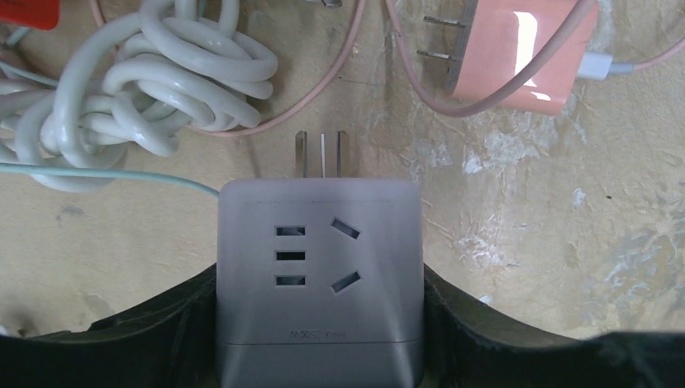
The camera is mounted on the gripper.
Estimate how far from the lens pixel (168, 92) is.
12.6 cm
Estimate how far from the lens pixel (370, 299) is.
9.0 cm
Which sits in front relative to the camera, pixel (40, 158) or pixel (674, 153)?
pixel (40, 158)
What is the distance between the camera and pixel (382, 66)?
15.7 cm
